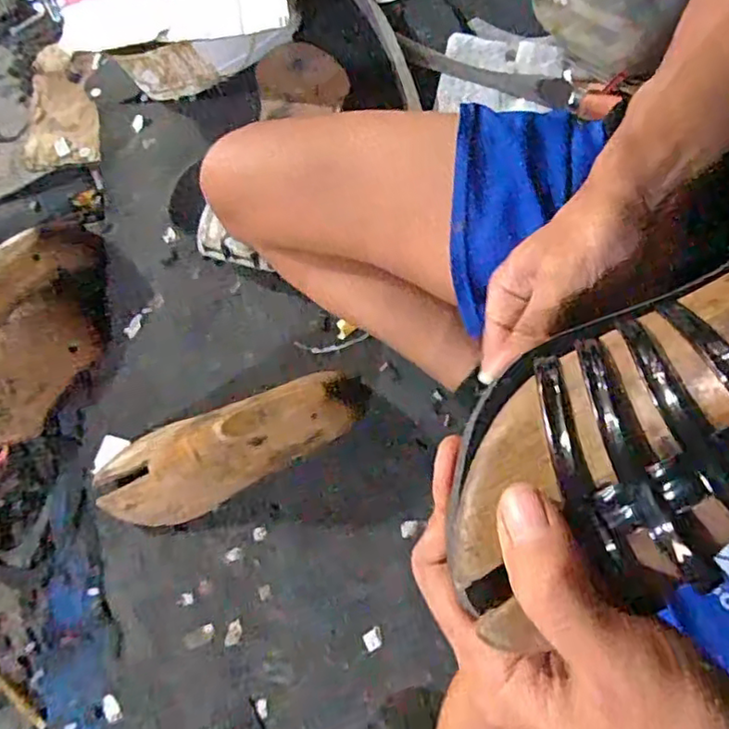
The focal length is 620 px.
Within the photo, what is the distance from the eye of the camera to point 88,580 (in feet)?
1.97

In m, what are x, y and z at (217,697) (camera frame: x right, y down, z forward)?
(-0.105, 0.243, 0.567)

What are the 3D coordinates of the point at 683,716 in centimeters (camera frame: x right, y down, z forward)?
(9.4, 9.8, 19.3)

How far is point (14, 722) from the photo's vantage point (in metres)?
0.61

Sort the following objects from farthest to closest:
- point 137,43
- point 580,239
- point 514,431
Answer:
point 137,43 → point 580,239 → point 514,431

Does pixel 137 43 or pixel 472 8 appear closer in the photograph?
pixel 137 43

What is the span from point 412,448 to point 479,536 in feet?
1.14

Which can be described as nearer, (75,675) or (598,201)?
(598,201)

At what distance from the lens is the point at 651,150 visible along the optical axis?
286mm

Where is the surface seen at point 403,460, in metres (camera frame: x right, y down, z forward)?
(0.039, 0.074, 0.559)

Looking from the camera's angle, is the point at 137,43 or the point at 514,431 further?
the point at 137,43

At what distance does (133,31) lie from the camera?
546 millimetres

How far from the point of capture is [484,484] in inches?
8.55

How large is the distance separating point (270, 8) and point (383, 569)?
0.51 metres

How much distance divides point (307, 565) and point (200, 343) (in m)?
0.22

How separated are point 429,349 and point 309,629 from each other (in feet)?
0.79

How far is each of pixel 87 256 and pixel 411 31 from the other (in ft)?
1.26

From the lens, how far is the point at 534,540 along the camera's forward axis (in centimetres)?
19.6

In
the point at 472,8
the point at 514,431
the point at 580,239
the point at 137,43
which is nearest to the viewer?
the point at 514,431

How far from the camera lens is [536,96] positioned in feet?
1.88

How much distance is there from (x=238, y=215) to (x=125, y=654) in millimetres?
359

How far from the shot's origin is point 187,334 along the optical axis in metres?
0.62

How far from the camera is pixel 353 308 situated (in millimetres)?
502
